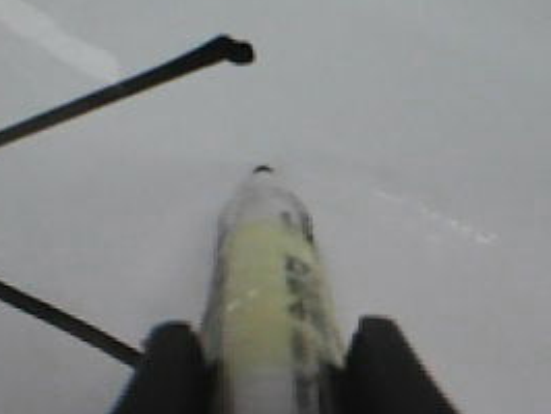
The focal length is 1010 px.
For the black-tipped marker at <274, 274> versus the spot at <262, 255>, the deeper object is the spot at <262, 255>.
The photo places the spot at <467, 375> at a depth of 0.184 m.
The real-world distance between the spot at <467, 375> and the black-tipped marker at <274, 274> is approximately 0.090 m.
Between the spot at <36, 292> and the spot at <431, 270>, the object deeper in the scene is the spot at <36, 292>.
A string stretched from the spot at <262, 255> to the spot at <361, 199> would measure 0.057 m.
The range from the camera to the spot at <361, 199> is 0.189 m.
